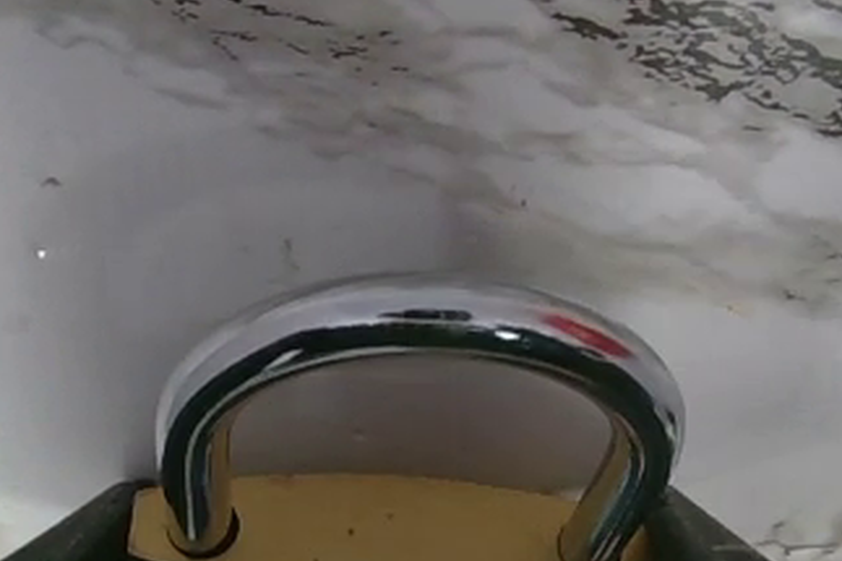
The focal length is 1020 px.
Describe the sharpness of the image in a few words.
Slightly soft and blurry
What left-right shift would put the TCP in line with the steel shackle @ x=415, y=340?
Right by 4 mm.
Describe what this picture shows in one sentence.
A padlock with a shiny silver shackle and a brass-coloured body is seen close up against a pale, marble-patterned surface, with dark gripper parts at the bottom corners.
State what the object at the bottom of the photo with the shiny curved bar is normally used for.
It is used to lock things such as doors, gates or boxes.
